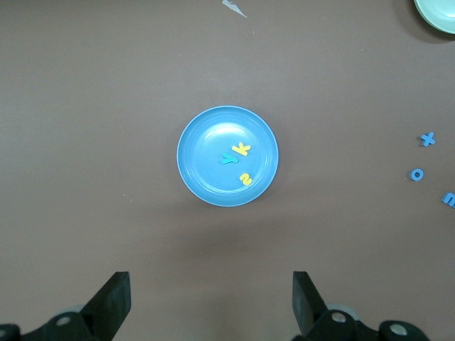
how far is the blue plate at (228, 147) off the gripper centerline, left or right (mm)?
7 mm right
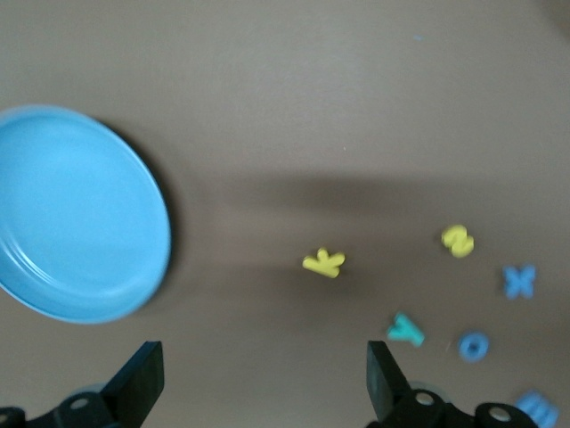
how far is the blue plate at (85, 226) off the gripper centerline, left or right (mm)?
181 mm left
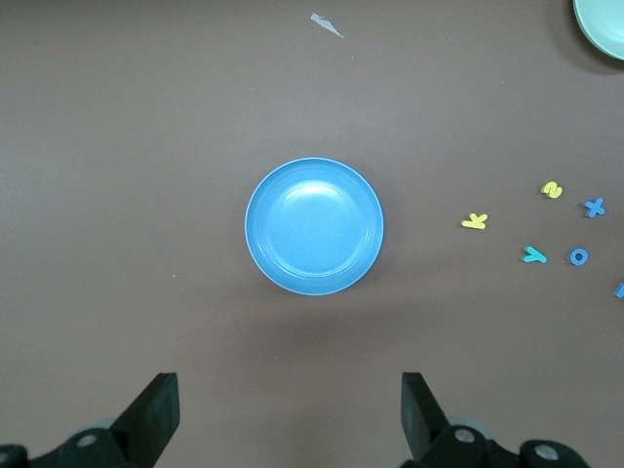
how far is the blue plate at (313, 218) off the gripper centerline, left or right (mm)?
7 mm right
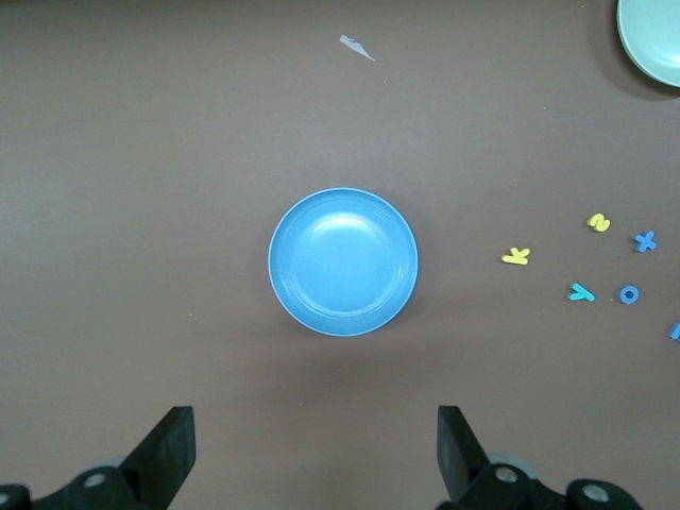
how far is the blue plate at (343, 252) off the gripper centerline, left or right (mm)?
10 mm right
